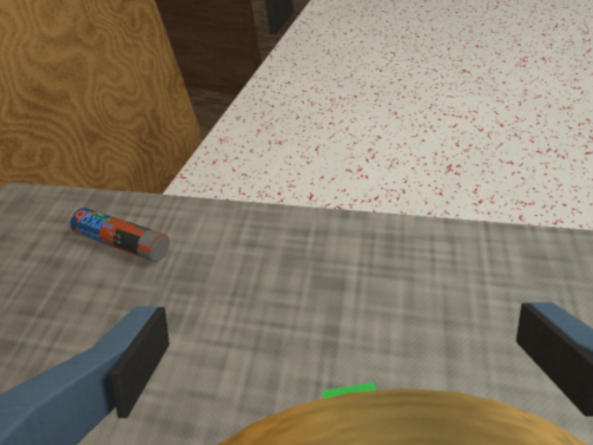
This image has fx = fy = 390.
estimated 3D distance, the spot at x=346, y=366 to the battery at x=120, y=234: 153 mm
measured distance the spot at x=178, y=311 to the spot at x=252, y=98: 204 mm
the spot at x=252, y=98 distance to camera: 343 mm
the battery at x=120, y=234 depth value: 236 mm
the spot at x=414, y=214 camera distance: 248 mm
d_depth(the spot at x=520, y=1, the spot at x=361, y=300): 192 mm
